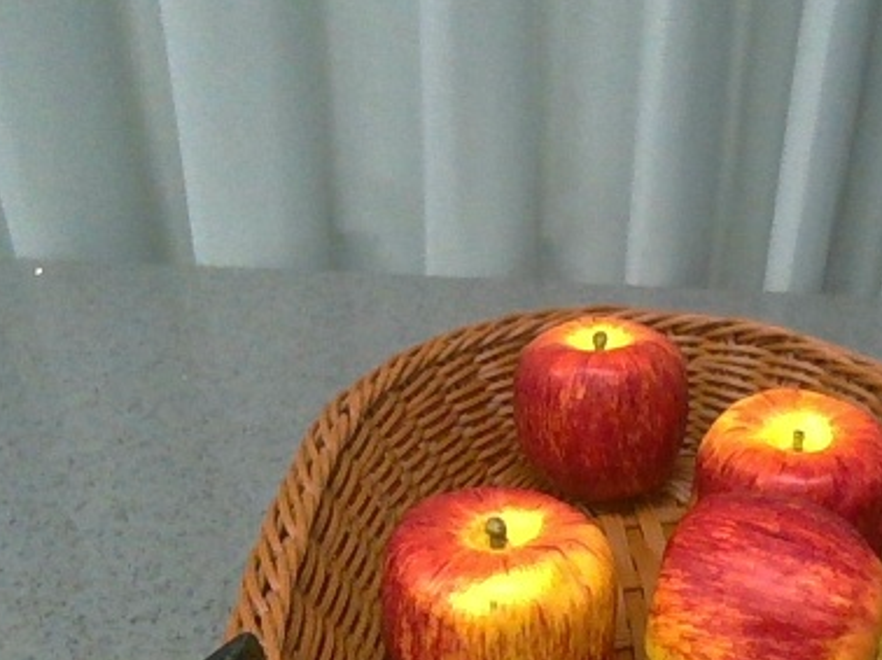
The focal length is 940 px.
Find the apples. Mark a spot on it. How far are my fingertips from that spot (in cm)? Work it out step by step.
Where the fingertips would meet: at (641, 648), depth ≈ 10.2 cm
Apples: at (495, 614), depth ≈ 23.5 cm
Forward = object depth - fingertip depth = 23.5 - 10.2 = 13.3 cm
Right of the fingertips ≈ -2.5 cm
Down from the fingertips ≈ 1.9 cm
Total distance = √(forward² + right² + down²) = √(13.3² + (-2.5)² + 1.9²) = 13.7 cm
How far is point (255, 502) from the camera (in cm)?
39.7
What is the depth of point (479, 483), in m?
0.39
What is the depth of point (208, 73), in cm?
59.2
